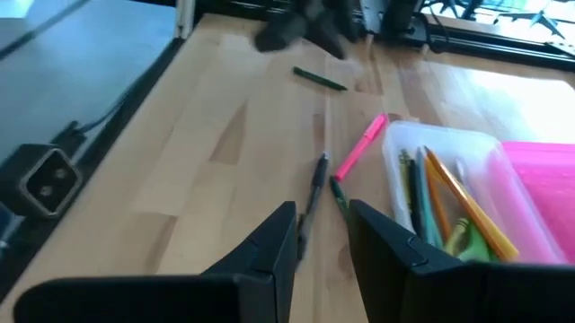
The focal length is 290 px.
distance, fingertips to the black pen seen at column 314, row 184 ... 193 mm.
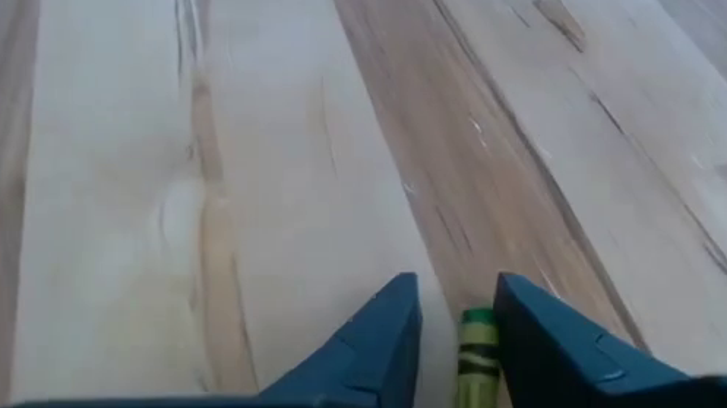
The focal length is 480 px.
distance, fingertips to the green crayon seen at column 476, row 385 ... 27 mm.
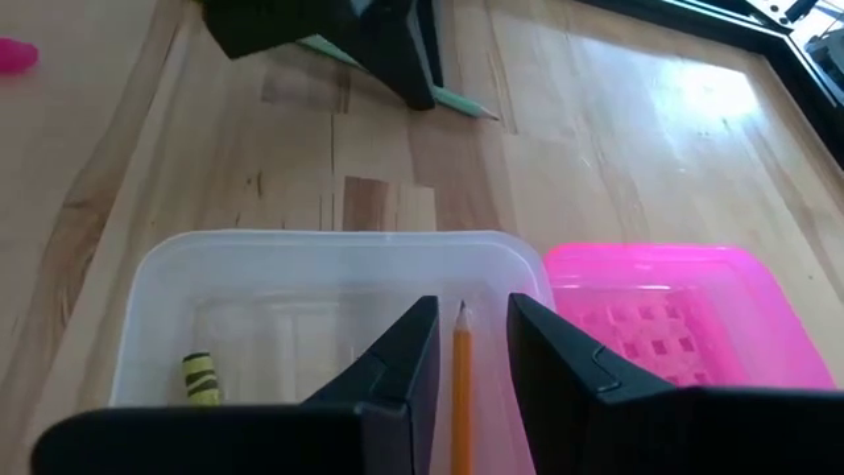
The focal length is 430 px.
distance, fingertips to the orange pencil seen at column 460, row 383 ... 64 mm.
